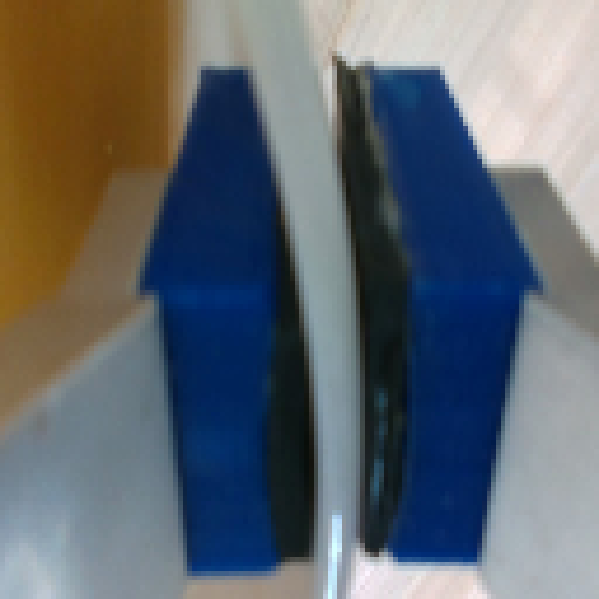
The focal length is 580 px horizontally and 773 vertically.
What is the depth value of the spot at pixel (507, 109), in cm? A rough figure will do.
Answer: approx. 30 cm
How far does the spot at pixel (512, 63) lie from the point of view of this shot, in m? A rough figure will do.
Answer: approx. 0.29 m
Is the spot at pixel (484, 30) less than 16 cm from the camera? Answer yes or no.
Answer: no
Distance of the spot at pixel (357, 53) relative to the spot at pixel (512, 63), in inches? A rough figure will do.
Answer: approx. 3 in
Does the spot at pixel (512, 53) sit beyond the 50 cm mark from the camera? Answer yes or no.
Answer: no
